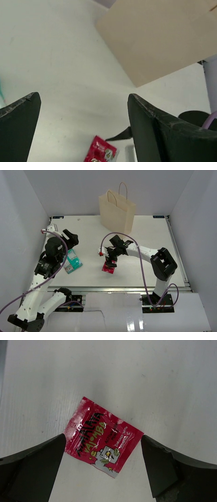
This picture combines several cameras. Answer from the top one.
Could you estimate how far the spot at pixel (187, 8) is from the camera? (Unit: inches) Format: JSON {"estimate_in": 16.8}
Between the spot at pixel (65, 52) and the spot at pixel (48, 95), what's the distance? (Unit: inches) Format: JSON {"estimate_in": 5.7}
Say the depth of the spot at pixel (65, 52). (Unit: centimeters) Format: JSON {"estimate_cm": 53.5}
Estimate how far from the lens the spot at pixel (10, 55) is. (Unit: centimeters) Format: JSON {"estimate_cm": 44.2}
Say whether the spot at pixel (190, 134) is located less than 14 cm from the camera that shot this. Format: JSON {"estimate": true}
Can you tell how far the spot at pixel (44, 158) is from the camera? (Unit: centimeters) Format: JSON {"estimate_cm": 41.2}
